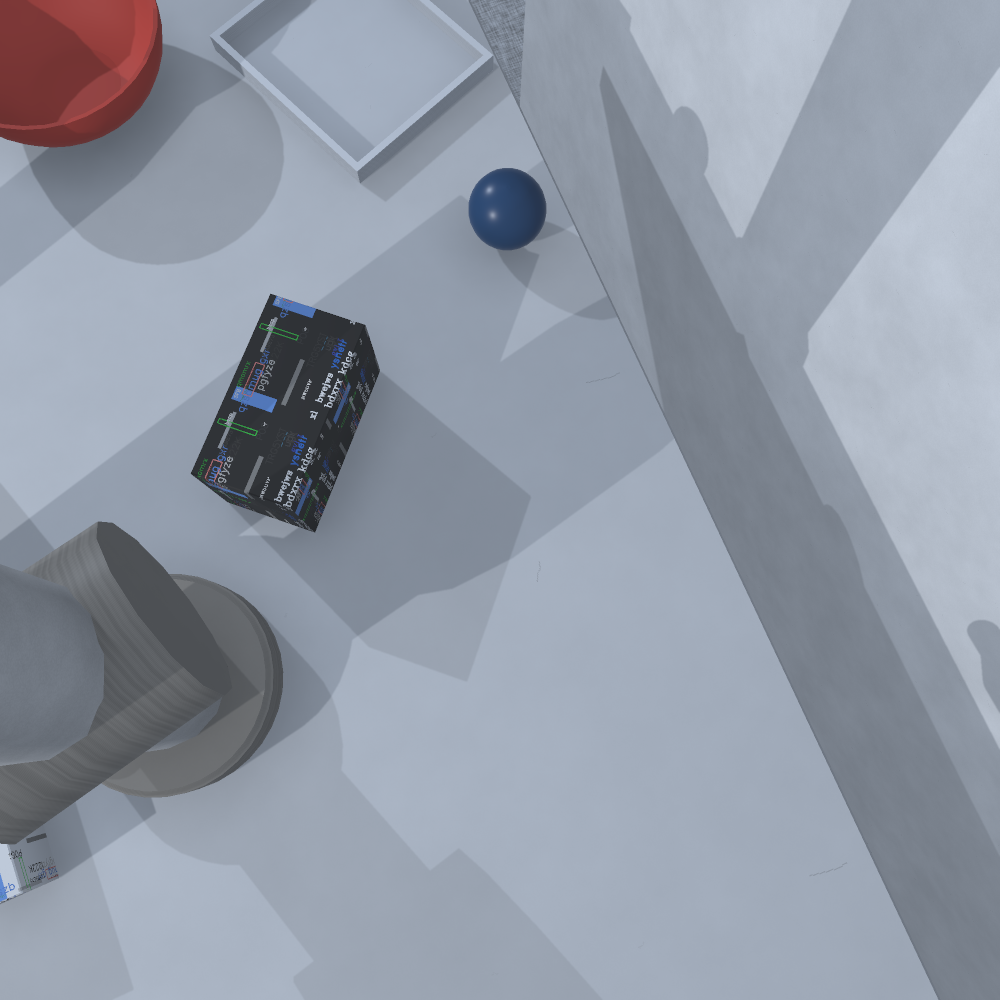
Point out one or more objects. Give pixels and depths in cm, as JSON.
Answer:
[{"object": "box", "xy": [290, 413], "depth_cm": 53.6}]

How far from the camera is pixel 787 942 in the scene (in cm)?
54.5

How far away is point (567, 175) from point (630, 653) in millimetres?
753

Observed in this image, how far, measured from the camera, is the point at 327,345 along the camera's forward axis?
547 millimetres

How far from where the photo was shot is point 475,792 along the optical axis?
56.3 cm

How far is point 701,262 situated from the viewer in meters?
0.83

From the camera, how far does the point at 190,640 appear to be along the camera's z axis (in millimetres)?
427

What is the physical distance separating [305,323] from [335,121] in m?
0.22

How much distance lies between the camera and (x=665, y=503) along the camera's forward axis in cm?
60.9

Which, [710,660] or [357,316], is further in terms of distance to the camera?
[357,316]

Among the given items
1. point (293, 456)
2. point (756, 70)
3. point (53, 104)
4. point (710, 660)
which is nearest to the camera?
point (293, 456)

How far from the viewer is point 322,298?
0.64m

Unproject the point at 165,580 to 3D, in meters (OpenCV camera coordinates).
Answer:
(-0.177, 0.043, 0.459)

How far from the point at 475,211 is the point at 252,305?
0.18 meters

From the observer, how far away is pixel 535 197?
606mm

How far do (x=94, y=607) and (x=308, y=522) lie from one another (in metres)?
0.21

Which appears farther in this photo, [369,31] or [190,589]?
[369,31]

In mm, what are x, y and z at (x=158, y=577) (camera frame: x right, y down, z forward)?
(-177, 40, 450)
